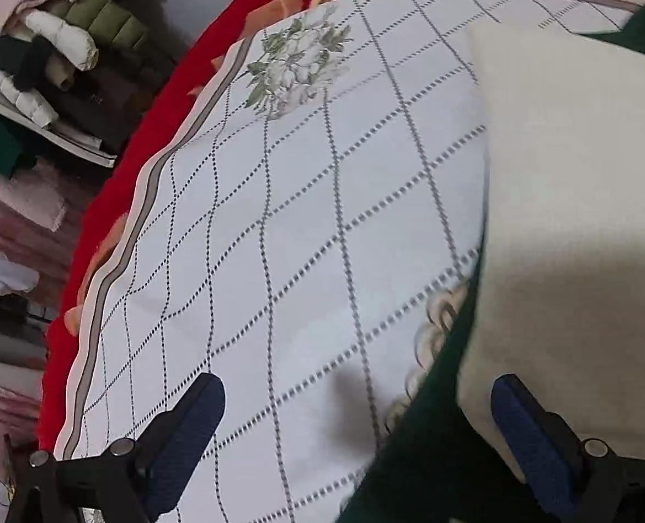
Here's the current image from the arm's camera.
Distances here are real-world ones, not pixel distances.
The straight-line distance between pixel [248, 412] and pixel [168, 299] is 0.125 m.
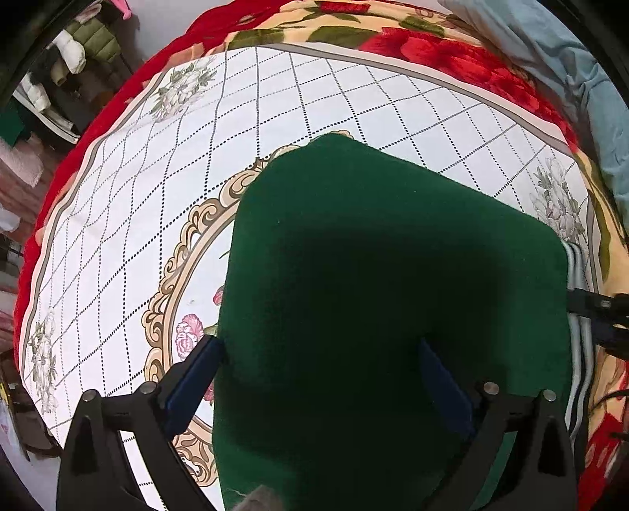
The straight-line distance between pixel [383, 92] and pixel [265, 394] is 0.342 m.
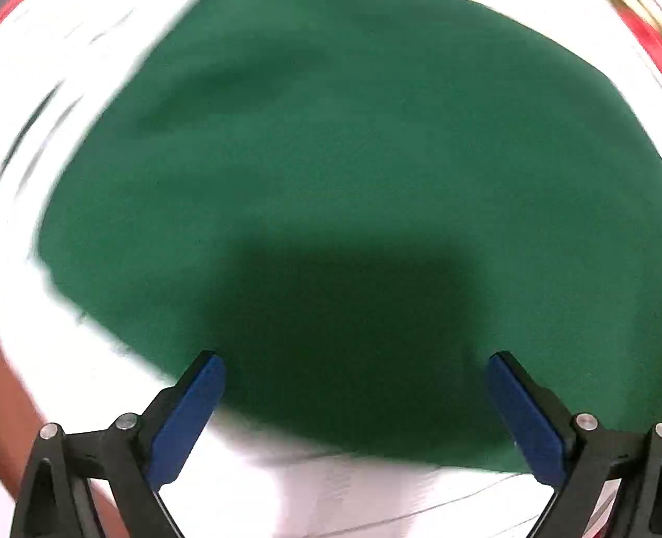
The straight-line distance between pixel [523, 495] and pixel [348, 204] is 0.161 m.
